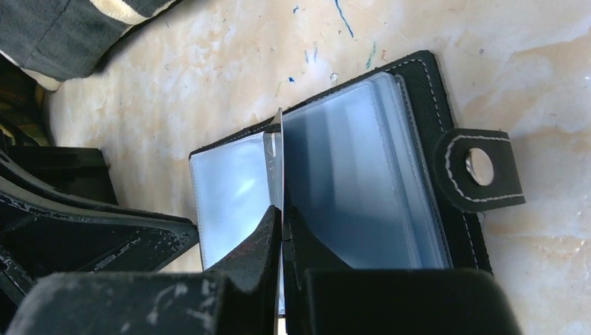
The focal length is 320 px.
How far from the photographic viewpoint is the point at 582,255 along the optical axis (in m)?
0.098

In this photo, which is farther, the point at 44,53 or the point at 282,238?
the point at 44,53

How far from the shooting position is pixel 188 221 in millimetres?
209

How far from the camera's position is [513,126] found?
10.8 cm

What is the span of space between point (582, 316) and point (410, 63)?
100mm

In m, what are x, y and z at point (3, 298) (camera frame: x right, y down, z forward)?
(-0.130, 0.058, 0.141)

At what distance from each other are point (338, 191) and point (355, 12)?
0.264 feet

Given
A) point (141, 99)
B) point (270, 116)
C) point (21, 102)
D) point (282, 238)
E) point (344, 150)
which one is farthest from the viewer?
point (21, 102)

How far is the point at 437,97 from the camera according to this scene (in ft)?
0.391

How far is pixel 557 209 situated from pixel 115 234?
198 millimetres

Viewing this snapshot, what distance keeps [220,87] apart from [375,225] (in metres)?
0.130

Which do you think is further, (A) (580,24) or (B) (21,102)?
(B) (21,102)

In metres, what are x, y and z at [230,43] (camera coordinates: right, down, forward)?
(-0.039, -0.075, 0.195)

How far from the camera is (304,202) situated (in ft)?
0.501

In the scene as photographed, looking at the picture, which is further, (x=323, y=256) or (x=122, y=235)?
(x=122, y=235)

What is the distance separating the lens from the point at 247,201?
180 millimetres

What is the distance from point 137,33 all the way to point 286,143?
0.639 ft

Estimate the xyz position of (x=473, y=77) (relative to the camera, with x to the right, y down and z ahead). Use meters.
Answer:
(0.064, -0.033, 0.115)

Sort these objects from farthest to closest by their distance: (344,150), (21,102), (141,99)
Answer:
(21,102)
(141,99)
(344,150)

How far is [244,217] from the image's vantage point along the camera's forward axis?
0.181m

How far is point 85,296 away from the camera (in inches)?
1.25

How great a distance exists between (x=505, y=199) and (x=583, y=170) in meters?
0.034

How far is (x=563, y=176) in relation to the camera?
0.328 feet
